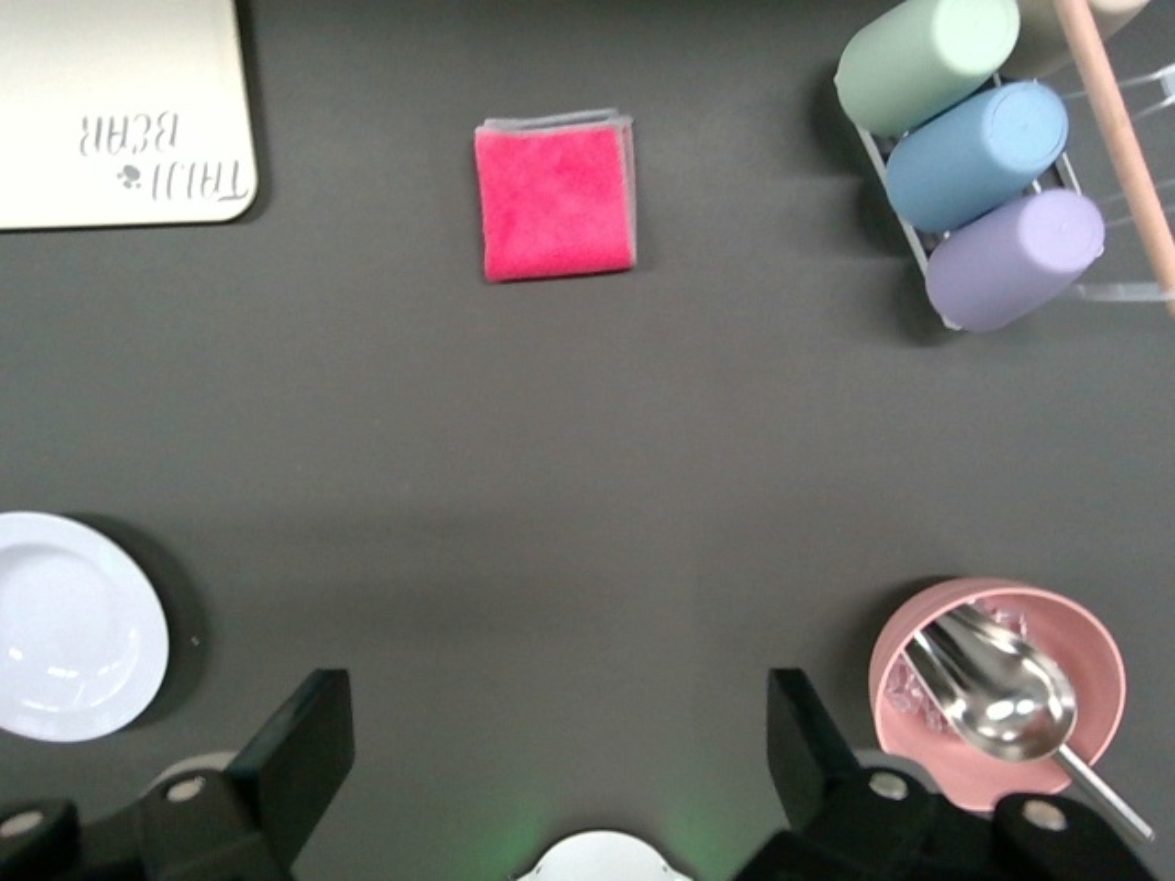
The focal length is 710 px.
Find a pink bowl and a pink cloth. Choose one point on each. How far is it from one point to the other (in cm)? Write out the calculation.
Pink bowl: at (973, 779), depth ≈ 62.8 cm
Pink cloth: at (553, 173), depth ≈ 55.1 cm
Offset in the image plane ≈ 63.0 cm
Depth offset = 62.8 - 55.1 = 7.7 cm
Distance = √(offset in the image plane² + depth offset²) = √(63.0² + 7.7²) = 63.5 cm
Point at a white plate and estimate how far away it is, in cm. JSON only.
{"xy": [83, 624], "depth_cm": 65.2}
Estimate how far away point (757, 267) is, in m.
0.580
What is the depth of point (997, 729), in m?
0.593
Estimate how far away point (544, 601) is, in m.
0.647
